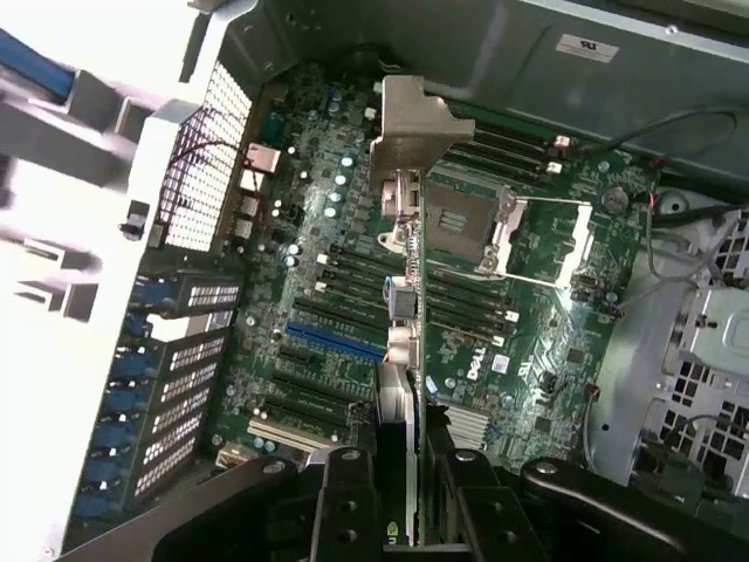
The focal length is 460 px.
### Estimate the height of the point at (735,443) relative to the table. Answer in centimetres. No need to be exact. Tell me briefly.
Relative to the table, the height of the point at (735,443) is 7 cm.

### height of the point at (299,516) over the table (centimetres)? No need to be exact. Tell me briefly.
Relative to the table, the height of the point at (299,516) is 28 cm.

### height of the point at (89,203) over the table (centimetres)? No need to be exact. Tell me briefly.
Relative to the table, the height of the point at (89,203) is 0 cm.

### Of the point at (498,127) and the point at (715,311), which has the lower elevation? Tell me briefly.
Of the point at (498,127) and the point at (715,311), the point at (498,127) is lower.

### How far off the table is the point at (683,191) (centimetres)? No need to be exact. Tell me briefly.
Relative to the table, the height of the point at (683,191) is 0 cm.

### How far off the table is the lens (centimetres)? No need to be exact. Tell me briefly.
The lens's height over the table is 38 cm.

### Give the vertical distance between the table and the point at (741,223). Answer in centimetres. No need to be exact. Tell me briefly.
Measured up from the table, the point at (741,223) is at 2 cm.

